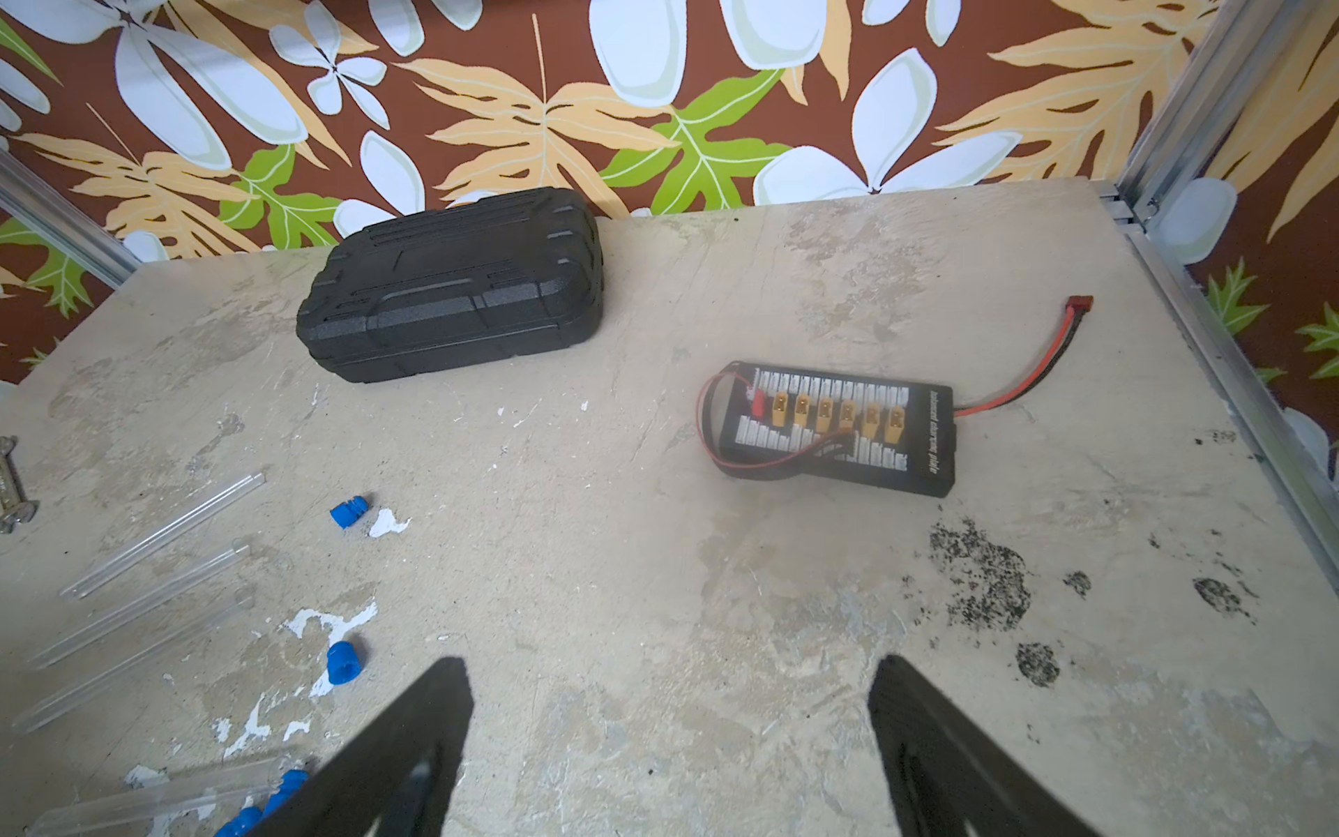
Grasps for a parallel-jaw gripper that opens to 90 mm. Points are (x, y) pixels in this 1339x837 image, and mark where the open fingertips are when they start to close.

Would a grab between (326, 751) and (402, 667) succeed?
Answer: No

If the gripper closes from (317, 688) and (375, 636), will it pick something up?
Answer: Yes

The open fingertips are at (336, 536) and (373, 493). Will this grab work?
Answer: Yes

